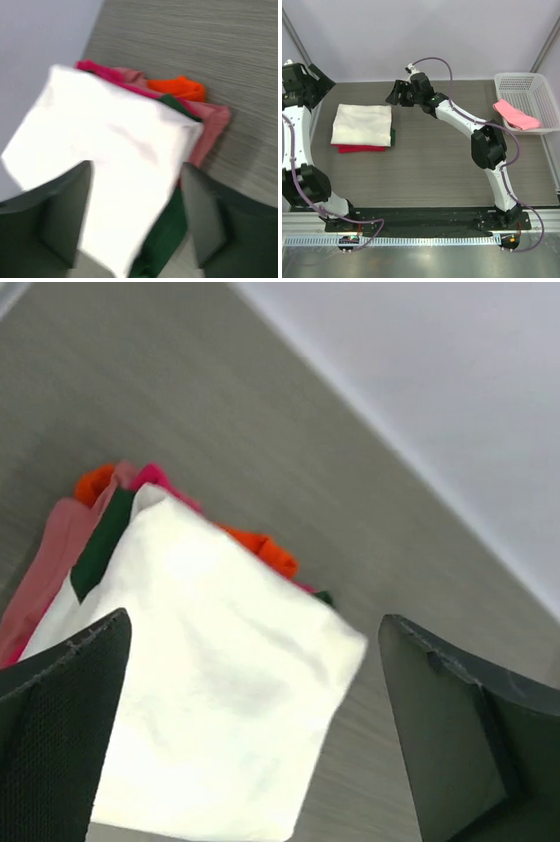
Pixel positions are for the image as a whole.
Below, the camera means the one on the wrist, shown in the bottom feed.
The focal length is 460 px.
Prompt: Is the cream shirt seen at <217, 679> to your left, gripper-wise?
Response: yes

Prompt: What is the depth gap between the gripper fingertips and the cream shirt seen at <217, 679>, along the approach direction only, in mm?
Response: 76

